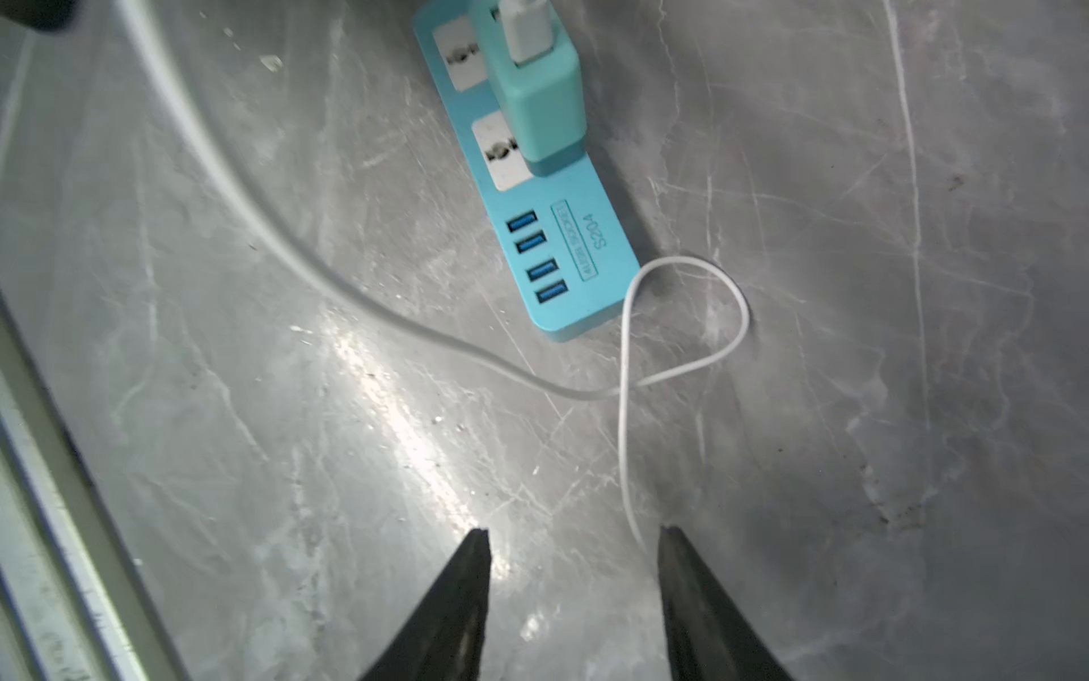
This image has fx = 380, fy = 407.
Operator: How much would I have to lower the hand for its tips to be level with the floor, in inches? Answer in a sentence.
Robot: The drop is 3.3 inches.
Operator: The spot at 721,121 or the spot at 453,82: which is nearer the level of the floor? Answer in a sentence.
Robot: It's the spot at 721,121.
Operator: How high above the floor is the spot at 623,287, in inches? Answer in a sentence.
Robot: It's 1.2 inches up.
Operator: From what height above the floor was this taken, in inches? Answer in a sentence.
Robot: It's 7.3 inches up.
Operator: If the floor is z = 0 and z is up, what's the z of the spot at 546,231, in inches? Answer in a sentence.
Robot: Its height is 1.3 inches.
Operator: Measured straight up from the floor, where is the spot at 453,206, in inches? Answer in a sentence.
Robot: Its height is 0.0 inches.
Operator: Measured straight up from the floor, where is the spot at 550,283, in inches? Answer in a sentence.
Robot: It's 1.3 inches up.
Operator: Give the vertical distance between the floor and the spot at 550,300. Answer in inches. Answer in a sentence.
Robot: It's 1.2 inches up.
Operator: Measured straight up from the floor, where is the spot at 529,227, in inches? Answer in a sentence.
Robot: It's 1.3 inches up.
